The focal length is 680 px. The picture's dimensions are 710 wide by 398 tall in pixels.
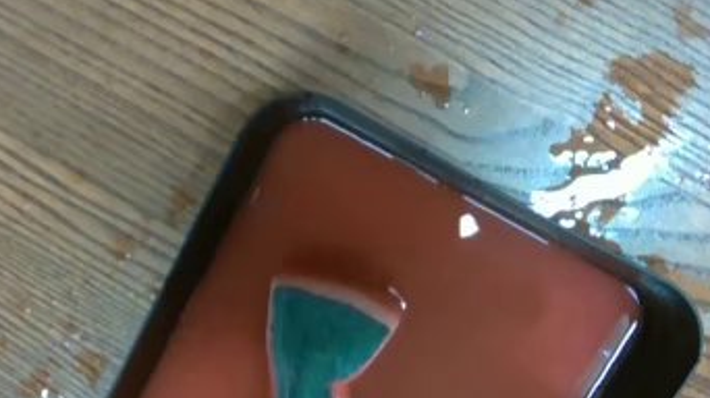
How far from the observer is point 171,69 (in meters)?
0.286

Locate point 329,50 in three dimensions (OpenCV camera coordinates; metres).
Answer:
(-0.011, -0.062, 0.284)

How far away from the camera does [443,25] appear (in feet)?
0.923

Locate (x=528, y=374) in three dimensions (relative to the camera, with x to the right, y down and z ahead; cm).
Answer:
(7.3, 7.5, 29.0)

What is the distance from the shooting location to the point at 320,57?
0.284m

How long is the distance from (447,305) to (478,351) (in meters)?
0.024

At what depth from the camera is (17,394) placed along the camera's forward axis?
11.89 inches

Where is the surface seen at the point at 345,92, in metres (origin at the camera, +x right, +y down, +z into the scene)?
(-0.004, -0.045, 0.285)

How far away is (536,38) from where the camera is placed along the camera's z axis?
281 millimetres

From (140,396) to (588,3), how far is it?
0.833 feet

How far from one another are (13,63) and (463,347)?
231 mm

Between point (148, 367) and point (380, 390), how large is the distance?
103 millimetres

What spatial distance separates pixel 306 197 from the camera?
0.284 meters

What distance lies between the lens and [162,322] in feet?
0.926

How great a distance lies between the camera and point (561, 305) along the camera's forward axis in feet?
0.938

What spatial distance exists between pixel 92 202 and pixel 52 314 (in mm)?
55

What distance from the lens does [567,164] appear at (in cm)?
28.5
